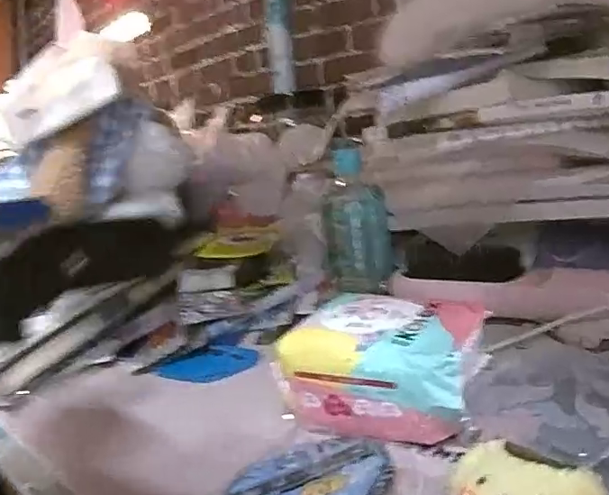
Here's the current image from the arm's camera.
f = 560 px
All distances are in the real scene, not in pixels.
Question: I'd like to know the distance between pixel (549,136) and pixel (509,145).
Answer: Around 0.031 m, point to point.

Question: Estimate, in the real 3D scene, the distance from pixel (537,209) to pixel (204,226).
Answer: I get 0.342 m.

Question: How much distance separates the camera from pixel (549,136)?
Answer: 0.381 m from the camera.

